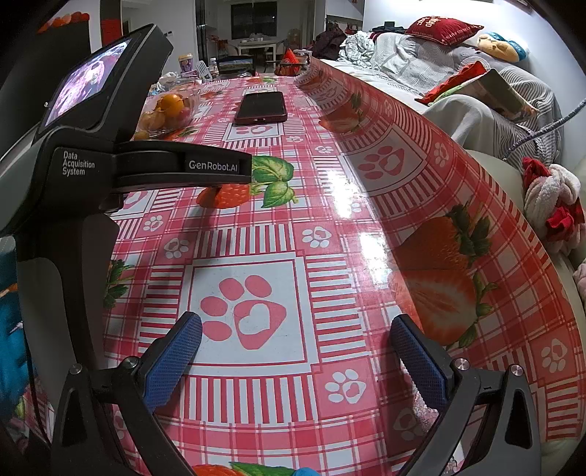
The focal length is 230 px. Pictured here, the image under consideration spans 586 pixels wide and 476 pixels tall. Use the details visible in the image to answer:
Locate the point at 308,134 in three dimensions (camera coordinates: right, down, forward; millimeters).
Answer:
(15, -140, 249)

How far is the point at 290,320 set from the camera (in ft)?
0.378

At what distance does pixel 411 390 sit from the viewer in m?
0.087

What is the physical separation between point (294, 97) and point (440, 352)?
0.446 meters

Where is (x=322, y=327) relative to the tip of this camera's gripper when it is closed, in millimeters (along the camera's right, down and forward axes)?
(13, 4, -17)

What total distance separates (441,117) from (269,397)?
2.562 ft

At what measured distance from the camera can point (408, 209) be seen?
0.496 feet

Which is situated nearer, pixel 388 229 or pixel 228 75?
pixel 388 229

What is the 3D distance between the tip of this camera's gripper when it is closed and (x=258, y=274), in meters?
0.032

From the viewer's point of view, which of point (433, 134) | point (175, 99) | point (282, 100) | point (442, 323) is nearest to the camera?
point (442, 323)

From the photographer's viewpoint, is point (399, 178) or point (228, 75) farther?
point (228, 75)

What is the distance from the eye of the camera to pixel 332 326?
113 millimetres

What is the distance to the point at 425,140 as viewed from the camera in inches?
5.60

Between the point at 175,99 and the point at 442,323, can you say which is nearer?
the point at 442,323

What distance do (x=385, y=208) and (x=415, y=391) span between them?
0.426ft

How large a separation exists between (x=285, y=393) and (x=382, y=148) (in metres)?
0.216

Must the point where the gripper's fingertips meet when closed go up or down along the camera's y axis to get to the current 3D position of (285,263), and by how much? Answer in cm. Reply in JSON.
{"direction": "up", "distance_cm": 2.8}

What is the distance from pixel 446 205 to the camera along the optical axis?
127 millimetres

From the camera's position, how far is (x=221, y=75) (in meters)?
0.676

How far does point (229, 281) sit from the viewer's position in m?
0.129

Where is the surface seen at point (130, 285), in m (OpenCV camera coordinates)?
(-0.112, 0.024, 0.122)

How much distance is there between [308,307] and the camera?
11.9 cm

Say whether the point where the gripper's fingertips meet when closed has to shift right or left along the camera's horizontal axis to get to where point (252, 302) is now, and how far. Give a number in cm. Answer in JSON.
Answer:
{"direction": "left", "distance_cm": 2.5}

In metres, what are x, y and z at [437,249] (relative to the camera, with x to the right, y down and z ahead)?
(0.091, -0.001, 0.125)

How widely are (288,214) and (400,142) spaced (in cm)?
12.5

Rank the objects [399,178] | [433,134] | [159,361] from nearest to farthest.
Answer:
1. [159,361]
2. [433,134]
3. [399,178]

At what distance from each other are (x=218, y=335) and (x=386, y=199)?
0.153m
